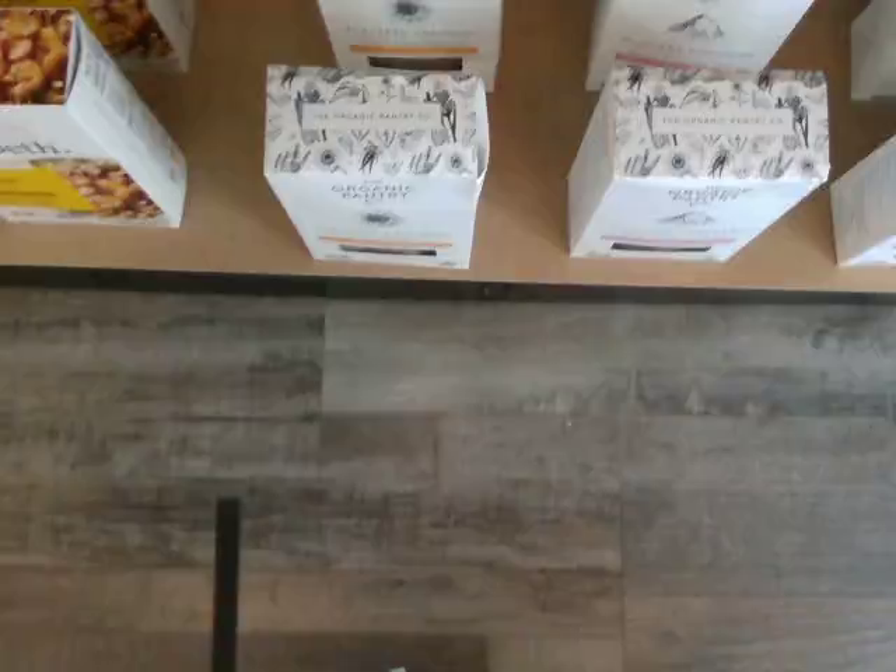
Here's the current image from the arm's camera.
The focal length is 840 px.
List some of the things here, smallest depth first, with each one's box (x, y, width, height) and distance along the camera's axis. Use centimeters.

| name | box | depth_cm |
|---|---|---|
| white patterned box | [265, 66, 224, 203] | 46.9 |
| white patterned box | [568, 66, 262, 196] | 47.3 |
| white patterned box | [587, 0, 226, 91] | 56.1 |
| white patterned box | [319, 0, 184, 91] | 59.0 |

